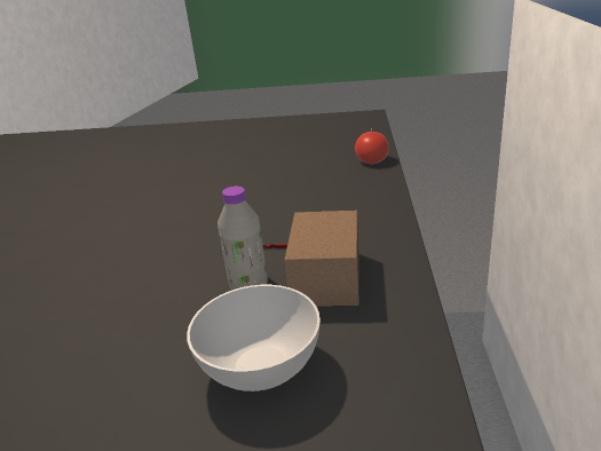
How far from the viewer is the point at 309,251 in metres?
0.719

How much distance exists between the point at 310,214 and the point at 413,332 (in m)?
0.239

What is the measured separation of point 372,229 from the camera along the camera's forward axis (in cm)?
91.1

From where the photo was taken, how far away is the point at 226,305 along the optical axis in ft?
2.219

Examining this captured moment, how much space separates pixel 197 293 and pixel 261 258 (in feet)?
0.363

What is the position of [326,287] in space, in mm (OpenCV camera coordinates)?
(35, 84, 723)

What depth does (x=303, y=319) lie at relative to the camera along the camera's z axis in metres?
0.660

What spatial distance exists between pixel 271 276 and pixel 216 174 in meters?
0.433

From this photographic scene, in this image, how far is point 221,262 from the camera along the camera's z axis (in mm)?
861

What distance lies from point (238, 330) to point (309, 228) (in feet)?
0.596

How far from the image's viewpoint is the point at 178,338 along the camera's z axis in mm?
709

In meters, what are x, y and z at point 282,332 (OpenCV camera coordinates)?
(-0.023, 0.134, 0.678)

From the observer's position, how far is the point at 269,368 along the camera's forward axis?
21.80 inches

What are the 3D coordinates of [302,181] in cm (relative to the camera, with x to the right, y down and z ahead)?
(0.5, -9.1, 110.8)

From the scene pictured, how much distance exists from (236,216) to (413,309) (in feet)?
0.881

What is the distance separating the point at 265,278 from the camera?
79.2 centimetres

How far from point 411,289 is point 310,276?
0.490 feet

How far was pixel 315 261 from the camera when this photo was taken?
2.310ft
